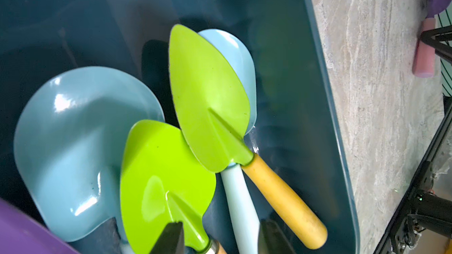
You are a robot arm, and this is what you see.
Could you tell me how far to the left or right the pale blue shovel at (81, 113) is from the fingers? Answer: 7.3 cm left or so.
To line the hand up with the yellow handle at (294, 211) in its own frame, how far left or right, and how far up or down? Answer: It's 6.2 cm right and 7.2 cm down.
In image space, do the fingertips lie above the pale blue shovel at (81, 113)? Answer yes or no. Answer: No.
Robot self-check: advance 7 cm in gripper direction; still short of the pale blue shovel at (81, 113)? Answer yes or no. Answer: No
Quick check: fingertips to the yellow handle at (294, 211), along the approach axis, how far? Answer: Approximately 6.7 cm.
